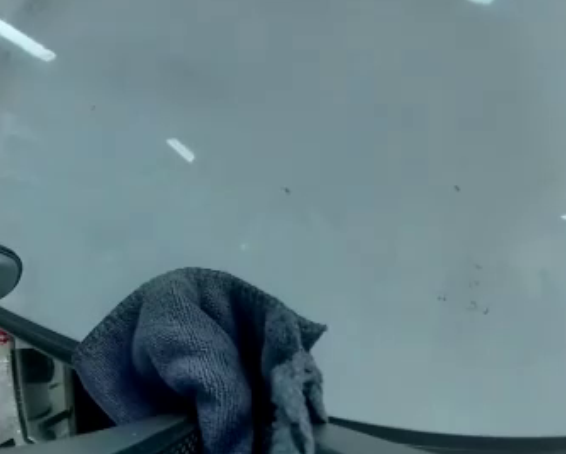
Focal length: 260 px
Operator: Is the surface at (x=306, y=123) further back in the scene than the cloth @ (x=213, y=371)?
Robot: Yes
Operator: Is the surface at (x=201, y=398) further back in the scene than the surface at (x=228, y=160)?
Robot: No
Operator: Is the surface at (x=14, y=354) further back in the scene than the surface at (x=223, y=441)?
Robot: Yes
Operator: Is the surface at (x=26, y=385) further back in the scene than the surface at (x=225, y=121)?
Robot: Yes
